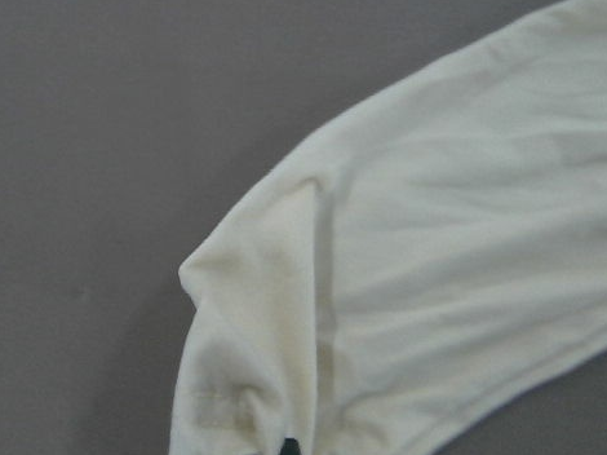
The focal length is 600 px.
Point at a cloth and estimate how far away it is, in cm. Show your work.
Position in the image: (430, 261)
Edges: (342, 114), (510, 397)
Size in the image = sqrt((510 - 342)^2 + (397 - 114)^2) = 329 px
True size: about 10.6 cm
Distance = focal length * true size / size in the image = 600 * 10.6 / 329 = 19.3 cm
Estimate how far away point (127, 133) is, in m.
0.199
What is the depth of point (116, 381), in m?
0.185
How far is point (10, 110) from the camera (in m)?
0.198
